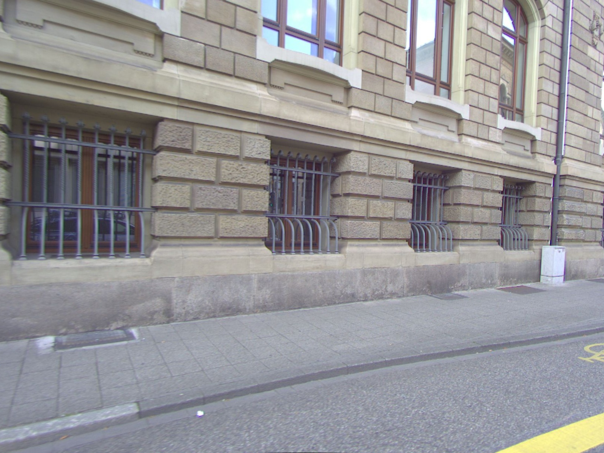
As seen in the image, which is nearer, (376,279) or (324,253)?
(324,253)

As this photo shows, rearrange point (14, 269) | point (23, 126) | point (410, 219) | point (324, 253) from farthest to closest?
point (410, 219) > point (324, 253) > point (23, 126) > point (14, 269)

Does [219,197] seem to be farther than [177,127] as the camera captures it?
Yes

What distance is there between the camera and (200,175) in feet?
17.3

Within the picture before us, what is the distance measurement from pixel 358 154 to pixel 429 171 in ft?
8.95

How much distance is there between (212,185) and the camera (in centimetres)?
538

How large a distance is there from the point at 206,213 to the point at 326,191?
2.60m

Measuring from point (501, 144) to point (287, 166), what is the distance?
639cm

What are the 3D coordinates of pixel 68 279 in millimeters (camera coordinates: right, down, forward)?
(-2776, 602, 4460)

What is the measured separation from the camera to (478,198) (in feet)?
29.1

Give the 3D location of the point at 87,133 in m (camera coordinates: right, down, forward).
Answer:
(-3.00, -1.25, 5.24)

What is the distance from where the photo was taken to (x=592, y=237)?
1361 cm

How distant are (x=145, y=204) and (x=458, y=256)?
6592 mm

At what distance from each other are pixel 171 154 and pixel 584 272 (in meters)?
12.6

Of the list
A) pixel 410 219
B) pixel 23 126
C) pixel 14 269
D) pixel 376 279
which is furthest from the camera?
pixel 410 219

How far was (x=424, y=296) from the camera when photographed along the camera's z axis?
288 inches

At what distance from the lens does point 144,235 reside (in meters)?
5.47

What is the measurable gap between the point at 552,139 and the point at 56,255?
1229 centimetres

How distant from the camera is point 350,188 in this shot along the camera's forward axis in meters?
6.75

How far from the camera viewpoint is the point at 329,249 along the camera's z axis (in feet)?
22.4

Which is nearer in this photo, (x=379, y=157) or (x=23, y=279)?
(x=23, y=279)

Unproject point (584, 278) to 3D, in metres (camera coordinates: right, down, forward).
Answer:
(8.14, 1.44, 10.56)

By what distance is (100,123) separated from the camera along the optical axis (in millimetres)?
5134
